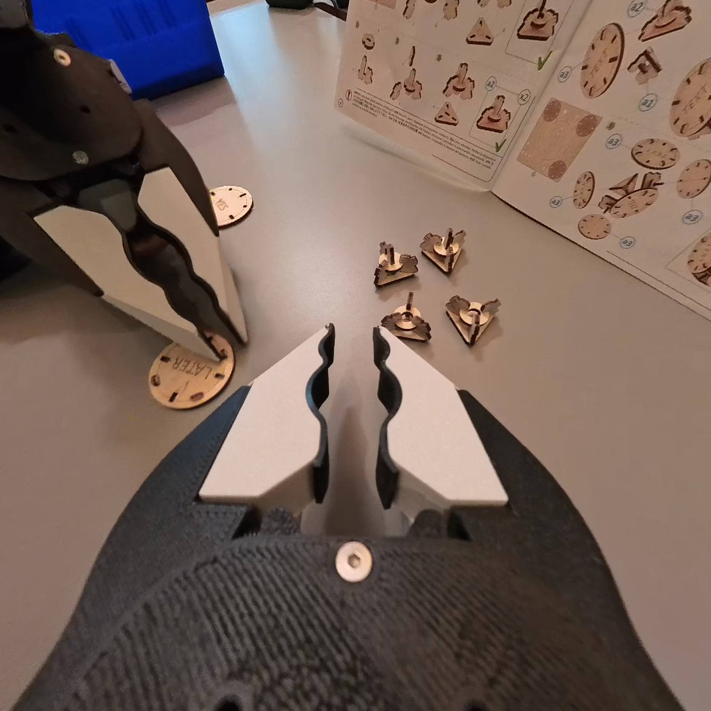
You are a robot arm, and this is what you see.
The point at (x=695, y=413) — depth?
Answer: Approximately 15.7 cm.
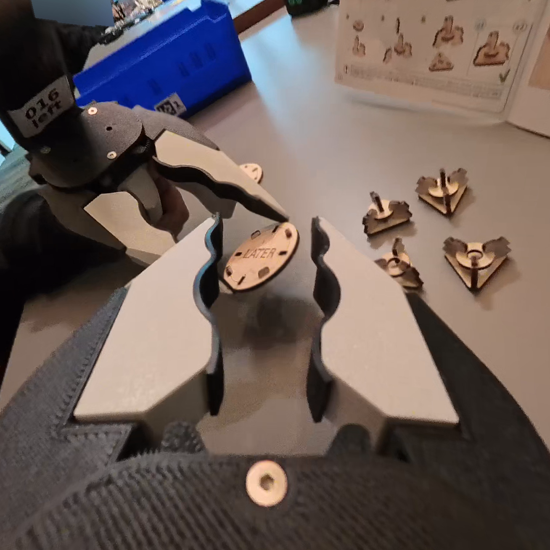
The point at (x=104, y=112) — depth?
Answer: Approximately 21.7 cm.
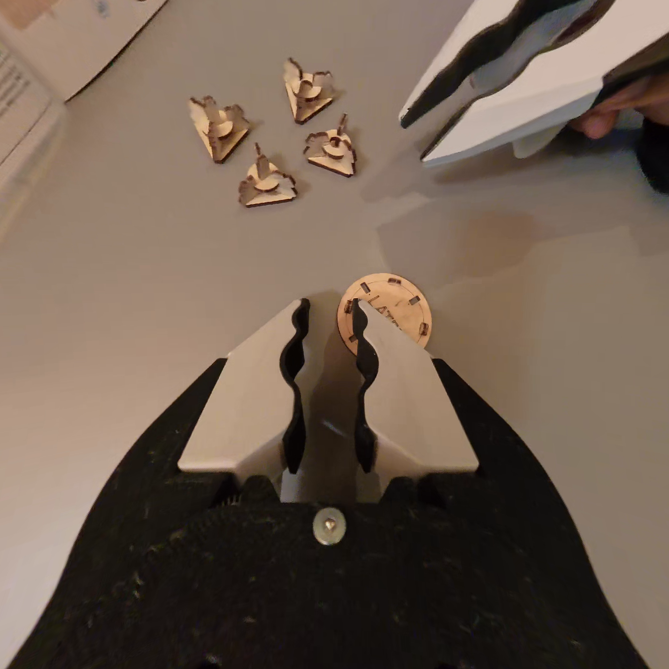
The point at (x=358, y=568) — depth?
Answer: Approximately 4.5 cm.
